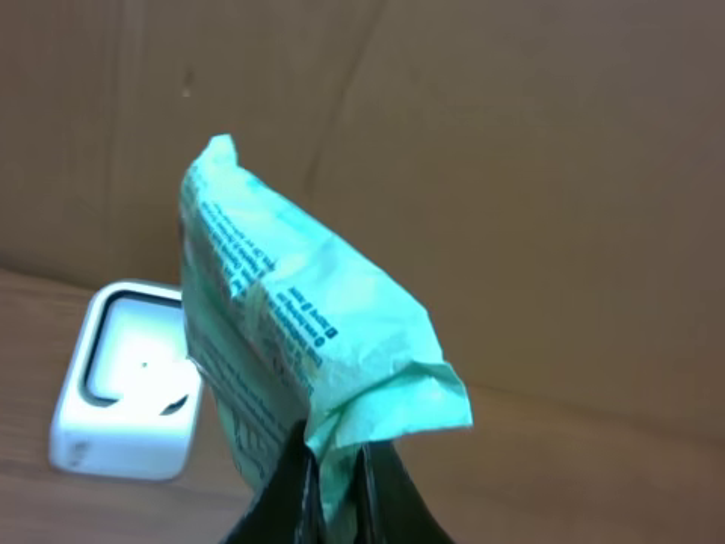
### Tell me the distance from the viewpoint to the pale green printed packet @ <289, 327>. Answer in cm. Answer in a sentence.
I'd say 8.9 centimetres.

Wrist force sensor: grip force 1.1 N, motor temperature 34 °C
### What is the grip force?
1.1 N

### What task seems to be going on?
Picking up or moving a packet

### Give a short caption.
Gripper holding a crumpled printed packet

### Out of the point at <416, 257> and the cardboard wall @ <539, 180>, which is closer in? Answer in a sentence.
The cardboard wall @ <539, 180> is the nearer one.

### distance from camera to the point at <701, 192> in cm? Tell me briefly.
Depth: 38.3 centimetres.

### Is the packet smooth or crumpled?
The packet is crumpled and creased.

